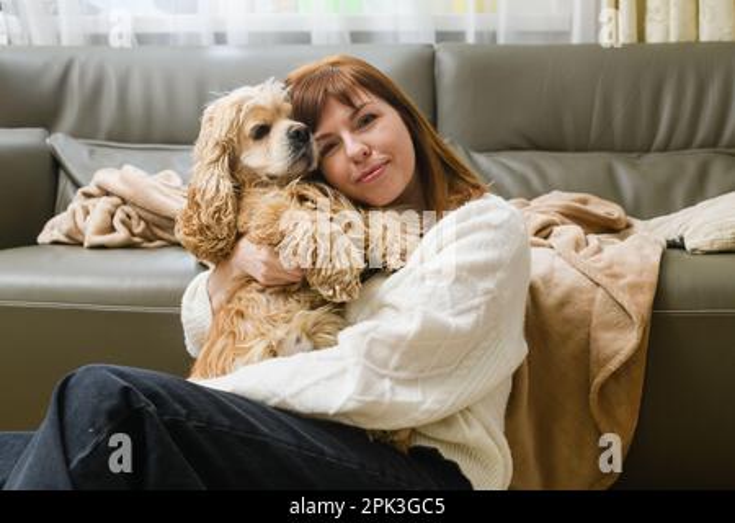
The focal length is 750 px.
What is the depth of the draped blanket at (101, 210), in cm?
183.9
